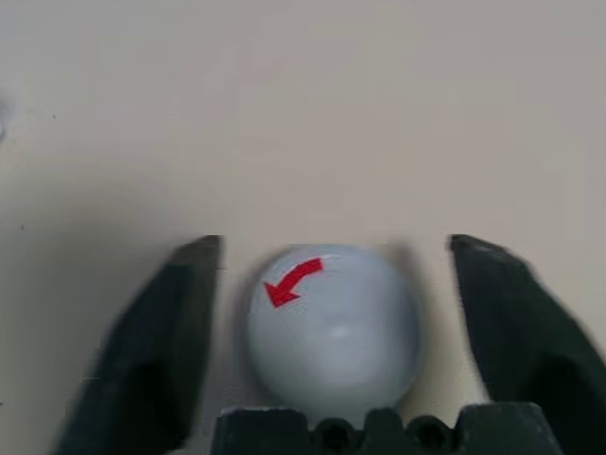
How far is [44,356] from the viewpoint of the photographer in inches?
4.57

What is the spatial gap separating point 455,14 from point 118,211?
180 millimetres

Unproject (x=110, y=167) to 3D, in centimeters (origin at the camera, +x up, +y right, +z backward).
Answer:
(2.1, -6.8, -15.0)

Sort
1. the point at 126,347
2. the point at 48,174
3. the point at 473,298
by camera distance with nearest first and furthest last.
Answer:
the point at 126,347 < the point at 473,298 < the point at 48,174

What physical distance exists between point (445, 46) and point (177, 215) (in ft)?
0.467

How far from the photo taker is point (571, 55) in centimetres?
19.4

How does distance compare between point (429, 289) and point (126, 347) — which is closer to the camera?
point (126, 347)

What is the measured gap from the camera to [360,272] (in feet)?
0.397

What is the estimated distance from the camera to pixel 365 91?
17.5cm

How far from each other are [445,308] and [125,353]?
0.301 feet

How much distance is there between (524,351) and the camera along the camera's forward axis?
0.083m

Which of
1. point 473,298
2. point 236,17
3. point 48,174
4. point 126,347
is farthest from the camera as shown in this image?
point 236,17

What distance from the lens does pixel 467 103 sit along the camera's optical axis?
0.174 metres

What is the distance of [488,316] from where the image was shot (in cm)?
9.8

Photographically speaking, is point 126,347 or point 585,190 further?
point 585,190

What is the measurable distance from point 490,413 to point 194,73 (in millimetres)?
164

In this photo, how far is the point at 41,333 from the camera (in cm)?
11.9

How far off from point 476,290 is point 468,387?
0.105 ft

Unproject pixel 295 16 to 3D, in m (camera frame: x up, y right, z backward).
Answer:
(0.099, -0.004, -0.200)

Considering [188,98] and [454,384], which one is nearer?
[454,384]

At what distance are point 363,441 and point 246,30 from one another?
0.182 meters

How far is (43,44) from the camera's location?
7.17 inches

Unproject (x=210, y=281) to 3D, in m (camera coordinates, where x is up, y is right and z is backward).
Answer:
(-0.014, -0.023, -0.109)
